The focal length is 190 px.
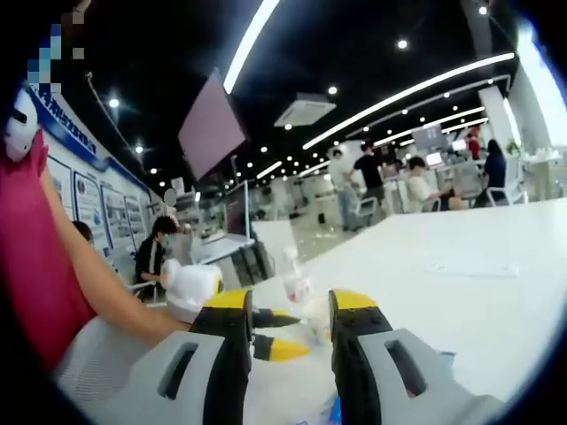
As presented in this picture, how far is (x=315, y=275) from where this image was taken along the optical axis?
23.78 inches

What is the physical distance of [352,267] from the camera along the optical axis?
57.6cm

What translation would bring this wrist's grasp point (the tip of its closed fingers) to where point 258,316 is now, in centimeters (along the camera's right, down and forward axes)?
(-5.6, 10.9, 12.2)

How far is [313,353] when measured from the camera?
0.26m

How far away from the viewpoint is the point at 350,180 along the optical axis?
3.14 m

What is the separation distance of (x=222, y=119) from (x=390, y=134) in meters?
5.41

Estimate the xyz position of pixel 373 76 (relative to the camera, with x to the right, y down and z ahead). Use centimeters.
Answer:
(156.5, -240.7, 253.3)

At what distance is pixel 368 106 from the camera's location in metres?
3.60

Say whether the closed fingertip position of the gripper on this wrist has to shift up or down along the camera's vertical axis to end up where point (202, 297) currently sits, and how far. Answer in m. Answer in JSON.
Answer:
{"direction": "down", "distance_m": 0.046}

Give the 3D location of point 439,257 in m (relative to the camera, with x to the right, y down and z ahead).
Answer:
(0.448, 0.143, 0.404)

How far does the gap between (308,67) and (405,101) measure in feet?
10.07

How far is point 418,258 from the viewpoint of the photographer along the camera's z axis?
0.46m

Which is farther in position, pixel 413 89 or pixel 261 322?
pixel 413 89

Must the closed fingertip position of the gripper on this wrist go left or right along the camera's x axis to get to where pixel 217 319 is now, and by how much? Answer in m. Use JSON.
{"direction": "left", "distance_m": 0.043}

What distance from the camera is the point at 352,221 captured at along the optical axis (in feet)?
11.30

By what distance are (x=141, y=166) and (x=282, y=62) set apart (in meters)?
3.85

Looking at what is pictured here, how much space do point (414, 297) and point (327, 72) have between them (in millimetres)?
3210

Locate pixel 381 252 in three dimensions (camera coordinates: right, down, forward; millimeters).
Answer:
(343, 162, 614)

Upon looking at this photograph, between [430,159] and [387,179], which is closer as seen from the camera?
[430,159]

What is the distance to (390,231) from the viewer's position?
0.80m

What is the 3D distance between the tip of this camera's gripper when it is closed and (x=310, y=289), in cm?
26.0

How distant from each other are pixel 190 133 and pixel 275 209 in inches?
162.10

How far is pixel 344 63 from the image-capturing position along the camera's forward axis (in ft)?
7.20

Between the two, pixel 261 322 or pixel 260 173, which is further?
pixel 260 173

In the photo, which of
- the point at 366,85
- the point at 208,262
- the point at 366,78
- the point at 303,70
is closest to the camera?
the point at 208,262

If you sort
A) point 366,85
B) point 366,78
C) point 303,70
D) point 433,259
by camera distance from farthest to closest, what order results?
point 366,85, point 366,78, point 303,70, point 433,259

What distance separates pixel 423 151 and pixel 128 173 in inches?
222.67
